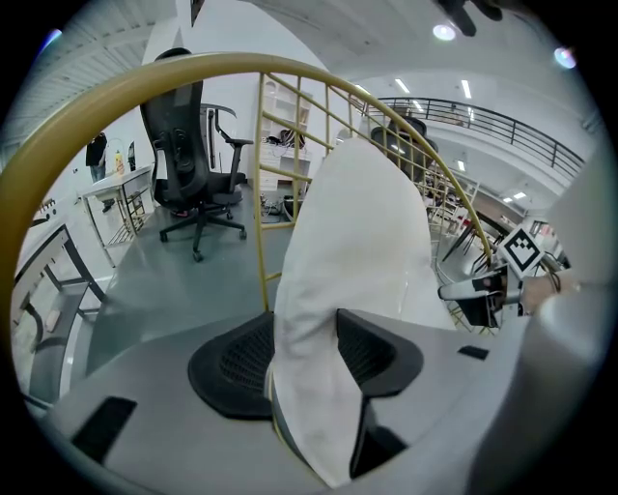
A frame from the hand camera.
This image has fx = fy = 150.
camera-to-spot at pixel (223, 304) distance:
59 cm
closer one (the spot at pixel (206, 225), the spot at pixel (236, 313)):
the spot at pixel (236, 313)
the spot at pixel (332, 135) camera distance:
279 cm
